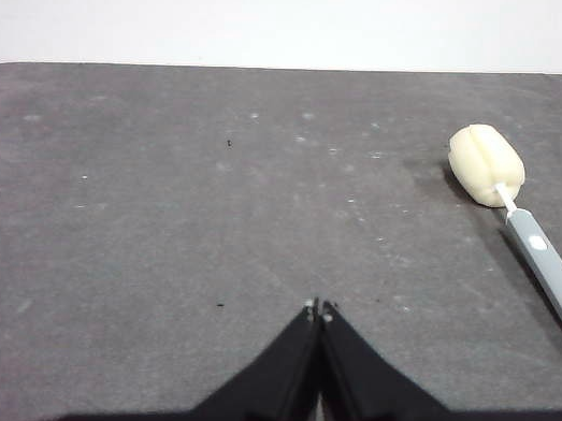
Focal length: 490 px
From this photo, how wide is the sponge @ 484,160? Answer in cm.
5.0
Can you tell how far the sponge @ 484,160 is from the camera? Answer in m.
0.405
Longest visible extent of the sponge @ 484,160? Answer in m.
0.077
